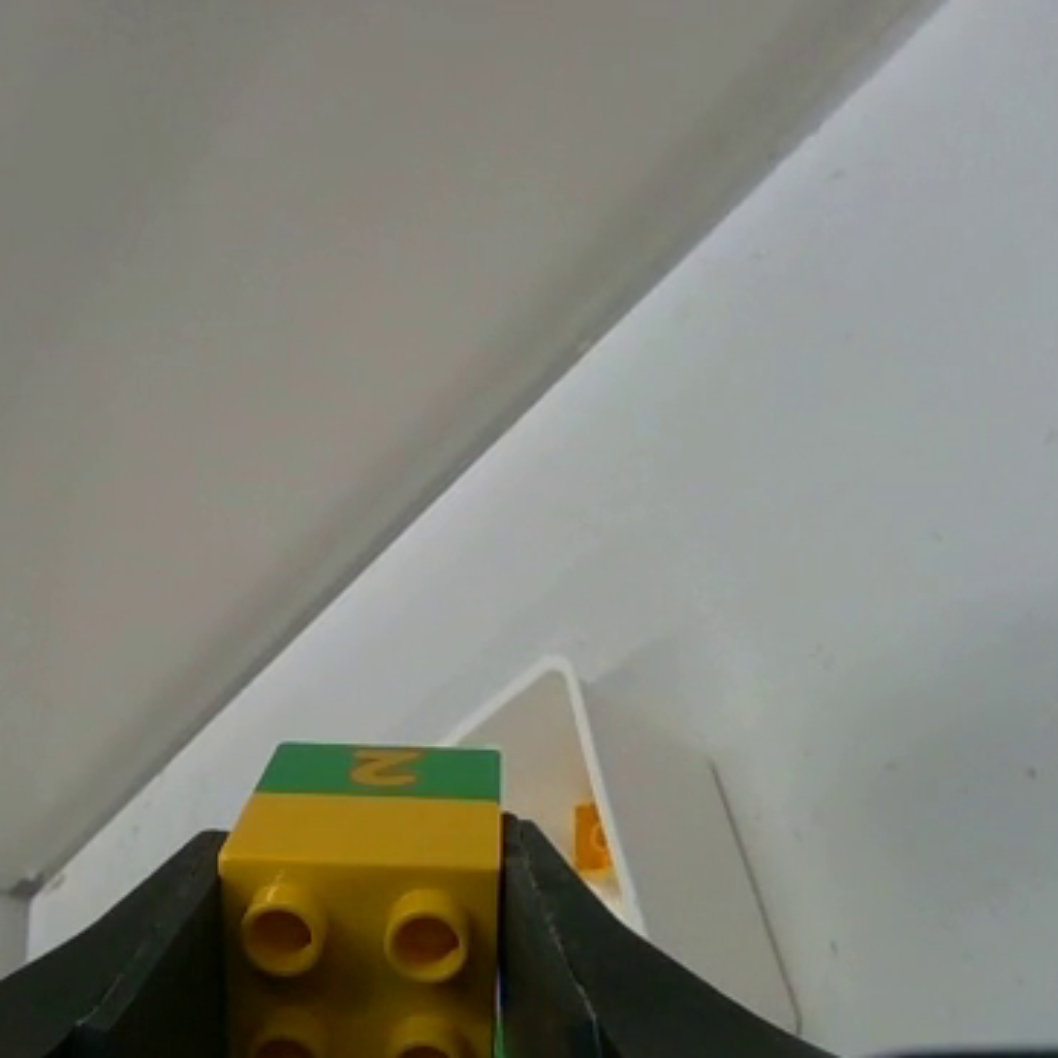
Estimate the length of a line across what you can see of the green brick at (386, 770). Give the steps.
Actual size ~ 3.1 cm
Opposite edges: (269, 766), (499, 775)
Size in pixels = sqrt((499 - 269)**2 + (775 - 766)**2) = 230 px
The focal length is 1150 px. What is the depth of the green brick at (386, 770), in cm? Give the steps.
Depth = focal length * actual size / size in pixels = 1150 * 3.1 / 230 = 15.5 cm
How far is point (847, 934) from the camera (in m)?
0.392
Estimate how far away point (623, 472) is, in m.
0.556
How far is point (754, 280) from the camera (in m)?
0.523
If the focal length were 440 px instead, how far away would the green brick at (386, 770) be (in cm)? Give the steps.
Depth = focal length * actual size / size in pixels = 440 * 3.1 / 230 = 5.9 cm
